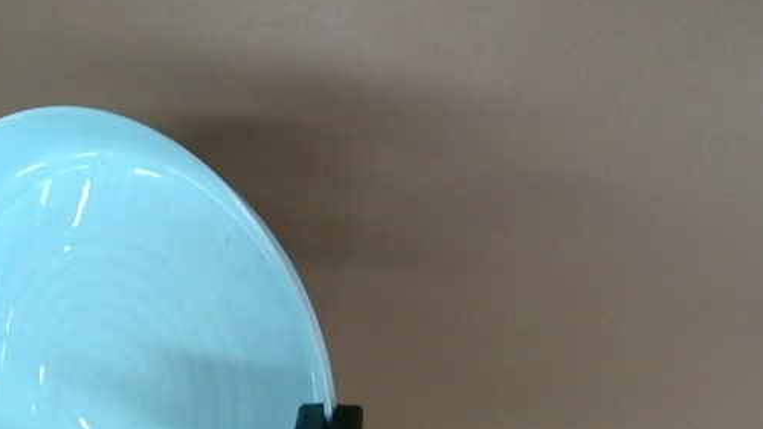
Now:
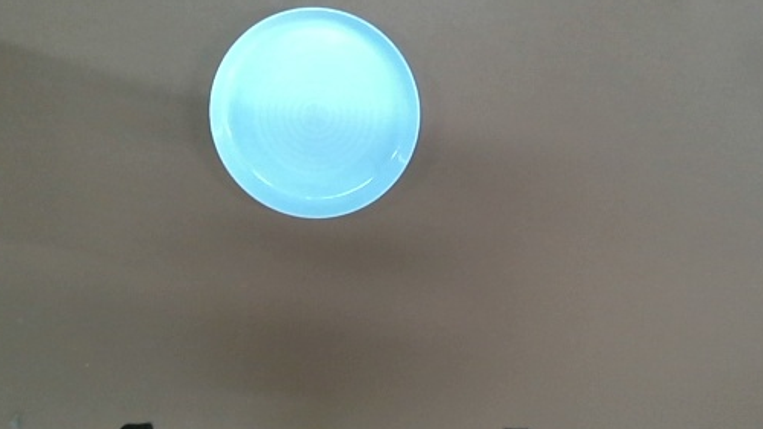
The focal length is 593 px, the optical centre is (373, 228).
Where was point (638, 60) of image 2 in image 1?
out of view
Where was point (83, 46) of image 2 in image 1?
hidden
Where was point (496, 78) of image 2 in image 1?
[649, 210]
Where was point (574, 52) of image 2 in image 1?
[751, 179]
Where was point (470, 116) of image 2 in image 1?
[612, 257]
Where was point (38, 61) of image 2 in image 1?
hidden
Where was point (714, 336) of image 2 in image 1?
out of view
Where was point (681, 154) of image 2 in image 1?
out of view
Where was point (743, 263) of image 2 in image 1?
out of view
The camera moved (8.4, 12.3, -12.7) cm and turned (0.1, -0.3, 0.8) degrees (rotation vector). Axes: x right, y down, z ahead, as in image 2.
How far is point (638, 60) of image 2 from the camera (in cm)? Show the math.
In image 1: out of view, so can't triangulate
Depth ≈ 54.4 cm
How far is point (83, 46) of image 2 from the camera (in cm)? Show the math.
In image 1: hidden, so can't triangulate
Depth ≈ 50.8 cm
